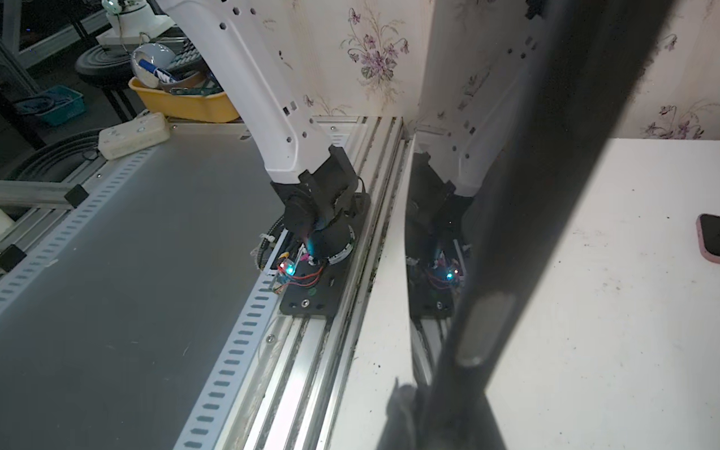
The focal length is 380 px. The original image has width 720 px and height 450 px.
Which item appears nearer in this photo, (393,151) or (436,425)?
(436,425)

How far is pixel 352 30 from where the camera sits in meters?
0.66

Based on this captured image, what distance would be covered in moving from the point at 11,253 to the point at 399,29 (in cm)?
66.2

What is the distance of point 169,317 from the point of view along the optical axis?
0.54 meters

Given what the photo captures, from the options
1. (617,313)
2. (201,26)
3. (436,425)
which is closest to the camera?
(436,425)

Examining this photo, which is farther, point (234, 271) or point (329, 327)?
point (234, 271)

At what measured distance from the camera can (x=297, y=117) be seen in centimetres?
41.7

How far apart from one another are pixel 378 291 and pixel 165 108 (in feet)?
2.04

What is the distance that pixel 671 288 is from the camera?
1.324ft

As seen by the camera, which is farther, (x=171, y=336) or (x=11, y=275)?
(x=11, y=275)

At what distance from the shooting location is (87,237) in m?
0.68

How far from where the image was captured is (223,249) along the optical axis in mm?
601

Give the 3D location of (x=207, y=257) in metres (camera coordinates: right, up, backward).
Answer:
(-0.206, -0.039, -0.597)

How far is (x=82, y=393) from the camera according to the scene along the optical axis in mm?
503

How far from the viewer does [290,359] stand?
0.47 metres

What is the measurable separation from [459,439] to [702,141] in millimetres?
746

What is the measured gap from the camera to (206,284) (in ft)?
1.86

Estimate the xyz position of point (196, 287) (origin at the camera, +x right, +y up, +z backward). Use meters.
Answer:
(-0.207, -0.073, -0.566)

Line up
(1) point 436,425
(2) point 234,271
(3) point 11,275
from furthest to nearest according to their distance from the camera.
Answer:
(3) point 11,275
(2) point 234,271
(1) point 436,425

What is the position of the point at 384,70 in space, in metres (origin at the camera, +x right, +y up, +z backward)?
(0.049, 0.270, -0.691)

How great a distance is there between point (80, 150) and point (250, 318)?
60.2 centimetres

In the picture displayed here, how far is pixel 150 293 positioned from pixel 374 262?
295 mm

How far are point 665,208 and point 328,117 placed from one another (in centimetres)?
61.5
